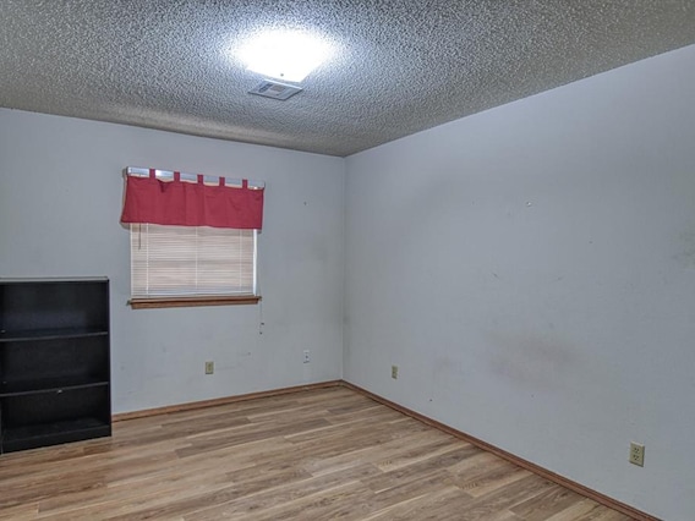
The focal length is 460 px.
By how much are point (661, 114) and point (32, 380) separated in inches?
168

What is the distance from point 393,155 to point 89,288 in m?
2.70

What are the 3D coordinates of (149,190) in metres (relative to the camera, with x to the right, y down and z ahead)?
(-1.60, -0.57, 3.72)

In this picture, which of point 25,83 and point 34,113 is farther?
point 34,113

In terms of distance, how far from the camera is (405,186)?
13.0 feet

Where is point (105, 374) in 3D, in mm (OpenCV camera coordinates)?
(-1785, 845, 3408)

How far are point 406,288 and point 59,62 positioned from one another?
112 inches

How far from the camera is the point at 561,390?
2.72 meters

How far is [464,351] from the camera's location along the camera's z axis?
3.39 m

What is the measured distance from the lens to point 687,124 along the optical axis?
2.18m

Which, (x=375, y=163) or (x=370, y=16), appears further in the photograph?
(x=375, y=163)

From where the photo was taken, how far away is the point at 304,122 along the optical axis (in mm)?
3539

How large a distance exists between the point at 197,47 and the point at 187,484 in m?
2.38

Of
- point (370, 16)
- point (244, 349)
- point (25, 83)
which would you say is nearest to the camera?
point (370, 16)

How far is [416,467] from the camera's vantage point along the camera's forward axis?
292 centimetres

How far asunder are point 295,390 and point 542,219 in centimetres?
286

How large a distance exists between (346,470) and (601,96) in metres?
2.66

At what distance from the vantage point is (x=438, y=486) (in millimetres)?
2686

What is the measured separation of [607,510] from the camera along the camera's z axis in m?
2.42

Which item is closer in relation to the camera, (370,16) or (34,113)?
(370,16)

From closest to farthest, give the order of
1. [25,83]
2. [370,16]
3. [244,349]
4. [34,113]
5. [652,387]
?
[370,16] → [652,387] → [25,83] → [34,113] → [244,349]

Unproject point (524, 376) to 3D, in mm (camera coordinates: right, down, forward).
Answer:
(1140, 745, 2943)

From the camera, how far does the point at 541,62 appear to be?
2376mm
